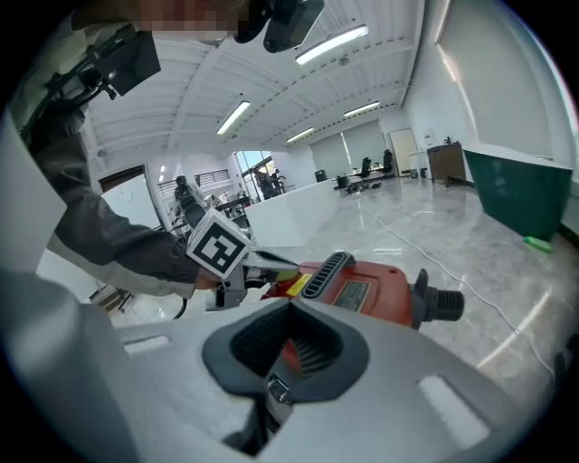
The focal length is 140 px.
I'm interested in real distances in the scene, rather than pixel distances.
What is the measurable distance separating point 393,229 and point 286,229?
1.09 m

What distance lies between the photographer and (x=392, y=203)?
1837mm

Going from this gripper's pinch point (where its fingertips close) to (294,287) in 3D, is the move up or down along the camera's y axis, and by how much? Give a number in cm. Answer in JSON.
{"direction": "down", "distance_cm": 5.4}

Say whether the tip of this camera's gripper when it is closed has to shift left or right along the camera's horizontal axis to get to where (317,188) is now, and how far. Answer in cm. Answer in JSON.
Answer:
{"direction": "right", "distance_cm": 36.7}

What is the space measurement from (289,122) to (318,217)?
4.33 m

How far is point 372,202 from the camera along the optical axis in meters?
2.25

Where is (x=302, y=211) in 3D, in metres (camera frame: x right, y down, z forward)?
(0.127, -0.216, 1.499)

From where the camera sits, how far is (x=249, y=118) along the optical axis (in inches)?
122.24

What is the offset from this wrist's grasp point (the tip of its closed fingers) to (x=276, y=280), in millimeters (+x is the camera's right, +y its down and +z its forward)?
(-20, 38, 131)

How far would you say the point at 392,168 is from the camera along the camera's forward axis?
4861mm

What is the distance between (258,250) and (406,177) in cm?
607.2

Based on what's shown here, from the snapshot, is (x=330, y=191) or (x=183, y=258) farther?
(x=330, y=191)

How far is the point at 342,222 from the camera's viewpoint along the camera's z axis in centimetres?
178.2

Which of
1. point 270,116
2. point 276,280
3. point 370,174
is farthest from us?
point 370,174

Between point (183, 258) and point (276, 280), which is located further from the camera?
point (276, 280)

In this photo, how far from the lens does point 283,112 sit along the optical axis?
335.9 centimetres

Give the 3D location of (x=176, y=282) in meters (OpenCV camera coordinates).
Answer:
(-0.148, 0.068, 0.140)

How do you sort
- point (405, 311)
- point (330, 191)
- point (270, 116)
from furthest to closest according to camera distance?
point (270, 116) > point (330, 191) > point (405, 311)

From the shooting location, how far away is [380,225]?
1.29m

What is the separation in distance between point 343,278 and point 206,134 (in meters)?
4.65

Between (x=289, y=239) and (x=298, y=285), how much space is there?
1.28 m

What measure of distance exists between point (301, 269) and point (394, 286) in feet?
0.60

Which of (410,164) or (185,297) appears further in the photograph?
(410,164)

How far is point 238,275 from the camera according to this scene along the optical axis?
0.18 m

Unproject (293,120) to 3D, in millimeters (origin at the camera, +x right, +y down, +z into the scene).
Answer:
(84, -3882, 4044)

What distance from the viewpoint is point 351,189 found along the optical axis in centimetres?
392.2

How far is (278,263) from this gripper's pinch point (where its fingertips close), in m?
0.14
